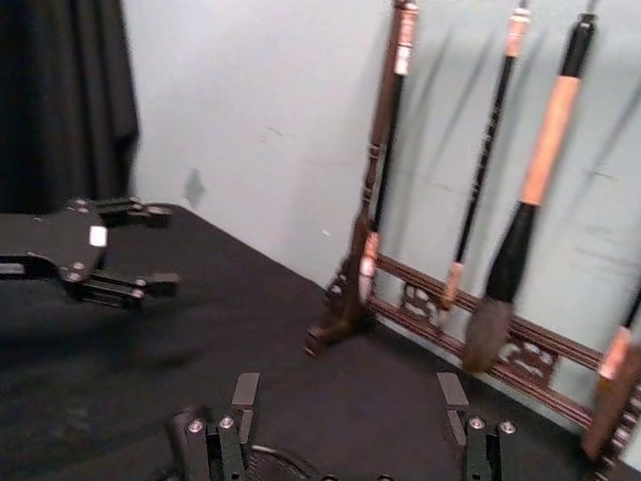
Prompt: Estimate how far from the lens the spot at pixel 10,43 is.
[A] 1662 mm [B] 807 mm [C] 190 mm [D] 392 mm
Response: B

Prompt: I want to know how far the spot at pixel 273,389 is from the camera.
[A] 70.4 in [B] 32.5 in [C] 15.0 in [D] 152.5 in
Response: C

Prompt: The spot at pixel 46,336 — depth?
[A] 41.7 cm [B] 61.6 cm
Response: A

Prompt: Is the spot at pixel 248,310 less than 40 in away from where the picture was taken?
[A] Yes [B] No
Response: A

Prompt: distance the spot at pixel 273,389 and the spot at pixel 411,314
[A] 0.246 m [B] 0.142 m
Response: B

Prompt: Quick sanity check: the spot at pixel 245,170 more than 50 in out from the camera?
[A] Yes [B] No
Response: B

